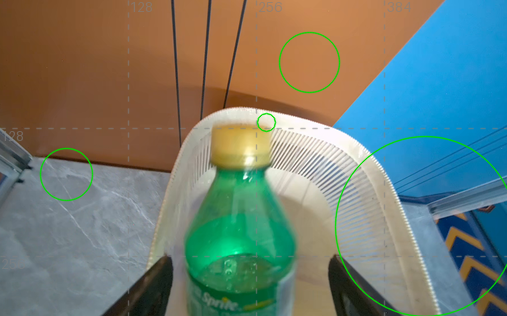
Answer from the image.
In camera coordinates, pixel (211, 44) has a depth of 23.6 centimeters.
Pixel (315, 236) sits 33.2 centimeters from the camera.
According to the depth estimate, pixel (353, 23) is 22.1 centimeters from the camera.
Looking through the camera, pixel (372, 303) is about 6.5 centimeters away.
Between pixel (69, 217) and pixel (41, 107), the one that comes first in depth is pixel (41, 107).
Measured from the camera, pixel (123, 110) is 32.2 centimeters away.
